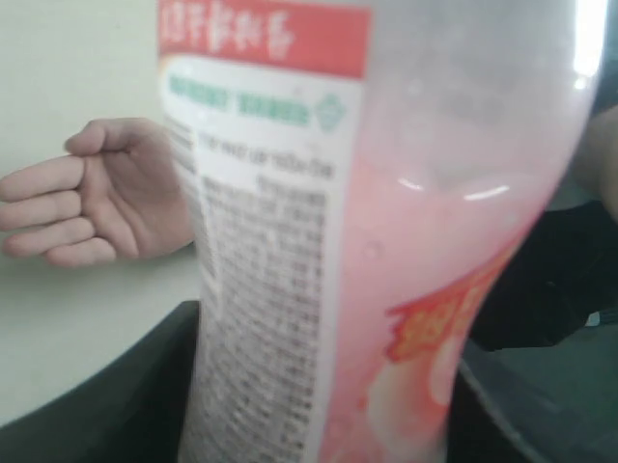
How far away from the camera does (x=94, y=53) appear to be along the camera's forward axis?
44.7 cm

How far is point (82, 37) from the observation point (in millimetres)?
445

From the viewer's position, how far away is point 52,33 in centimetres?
42.5

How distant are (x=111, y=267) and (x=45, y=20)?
0.227 metres

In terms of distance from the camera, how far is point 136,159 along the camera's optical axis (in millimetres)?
306

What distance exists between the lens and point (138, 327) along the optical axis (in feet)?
1.298

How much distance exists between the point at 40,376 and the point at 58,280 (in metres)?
0.069

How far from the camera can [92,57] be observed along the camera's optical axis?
0.445 metres

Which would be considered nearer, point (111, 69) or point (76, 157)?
point (76, 157)

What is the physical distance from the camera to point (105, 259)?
307 mm

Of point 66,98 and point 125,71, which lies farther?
point 125,71

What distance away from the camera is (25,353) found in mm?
335

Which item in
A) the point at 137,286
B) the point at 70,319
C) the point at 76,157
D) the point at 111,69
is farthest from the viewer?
the point at 111,69

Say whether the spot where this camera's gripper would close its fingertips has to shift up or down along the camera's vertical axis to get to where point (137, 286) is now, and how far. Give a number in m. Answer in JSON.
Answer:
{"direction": "down", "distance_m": 0.034}

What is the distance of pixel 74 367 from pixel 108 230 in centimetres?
12.2

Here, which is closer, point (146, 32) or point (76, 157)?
point (76, 157)

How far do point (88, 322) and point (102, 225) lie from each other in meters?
0.108

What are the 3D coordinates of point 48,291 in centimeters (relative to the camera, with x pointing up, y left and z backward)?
(-6.1, 19.2, -35.8)

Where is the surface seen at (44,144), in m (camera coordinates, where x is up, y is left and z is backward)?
(0.053, 0.213, -0.390)

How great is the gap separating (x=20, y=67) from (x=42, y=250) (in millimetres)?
197

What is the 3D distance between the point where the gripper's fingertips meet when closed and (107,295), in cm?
31.4

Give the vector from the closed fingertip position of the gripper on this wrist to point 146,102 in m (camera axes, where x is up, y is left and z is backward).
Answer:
(0.138, 0.160, -0.351)

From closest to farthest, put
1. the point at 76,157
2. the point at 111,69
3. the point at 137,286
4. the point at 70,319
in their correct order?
the point at 76,157 < the point at 70,319 < the point at 137,286 < the point at 111,69

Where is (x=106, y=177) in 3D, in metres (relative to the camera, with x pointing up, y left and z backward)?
(0.021, 0.128, -0.307)

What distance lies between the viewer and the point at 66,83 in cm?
41.9

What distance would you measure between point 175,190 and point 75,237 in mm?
66
